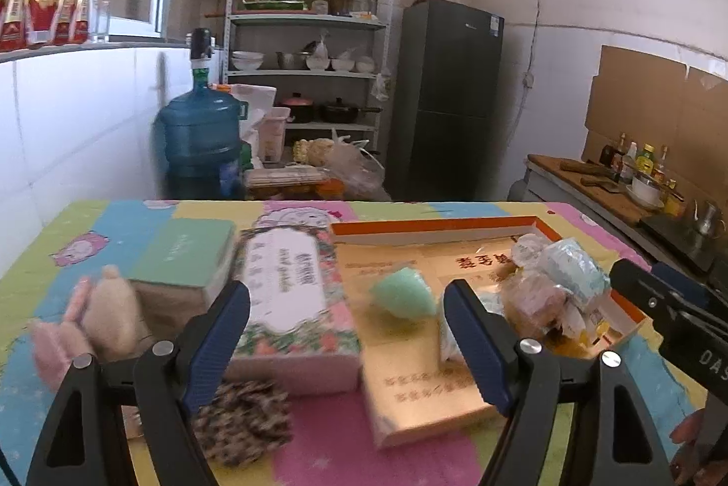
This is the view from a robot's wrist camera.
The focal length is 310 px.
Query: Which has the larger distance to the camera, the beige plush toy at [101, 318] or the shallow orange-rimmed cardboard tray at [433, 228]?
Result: The shallow orange-rimmed cardboard tray.
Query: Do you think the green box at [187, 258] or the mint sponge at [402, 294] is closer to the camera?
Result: The green box.
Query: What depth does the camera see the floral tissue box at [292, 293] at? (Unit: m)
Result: 0.191 meters.
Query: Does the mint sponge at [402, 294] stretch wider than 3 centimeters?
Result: Yes.
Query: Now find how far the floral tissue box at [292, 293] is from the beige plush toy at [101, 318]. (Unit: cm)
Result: 13.3 centimeters.
